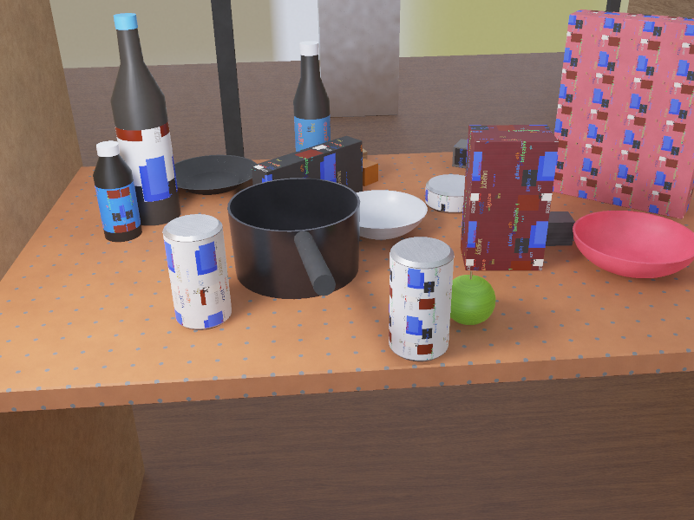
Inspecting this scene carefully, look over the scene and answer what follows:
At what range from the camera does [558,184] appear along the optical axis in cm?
116.3

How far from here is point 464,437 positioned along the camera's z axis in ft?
5.81

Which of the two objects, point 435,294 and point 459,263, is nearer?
point 435,294

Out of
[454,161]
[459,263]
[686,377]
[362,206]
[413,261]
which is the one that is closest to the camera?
[413,261]

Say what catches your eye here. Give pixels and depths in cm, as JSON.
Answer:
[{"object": "box", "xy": [627, 111], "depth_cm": 105.5}, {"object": "can", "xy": [420, 298], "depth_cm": 72.8}, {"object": "bottle", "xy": [116, 194], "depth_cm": 100.2}]

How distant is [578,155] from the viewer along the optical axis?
112.4 centimetres

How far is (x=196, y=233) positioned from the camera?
77.9 cm

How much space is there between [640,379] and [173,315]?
1.52m

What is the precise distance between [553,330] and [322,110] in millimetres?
546

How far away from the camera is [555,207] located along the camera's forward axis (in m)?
1.12

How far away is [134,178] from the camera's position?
1048 mm

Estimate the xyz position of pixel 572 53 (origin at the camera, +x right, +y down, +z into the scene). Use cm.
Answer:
(33.8, -30.9, 106.5)

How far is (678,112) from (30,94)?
954 millimetres

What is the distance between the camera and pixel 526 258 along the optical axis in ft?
3.06

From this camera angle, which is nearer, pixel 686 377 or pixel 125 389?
pixel 125 389

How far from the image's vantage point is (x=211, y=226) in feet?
2.60

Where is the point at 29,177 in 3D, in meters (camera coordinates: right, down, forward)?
(-0.471, -0.123, 1.057)

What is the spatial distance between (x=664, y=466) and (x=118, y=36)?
4.895 ft
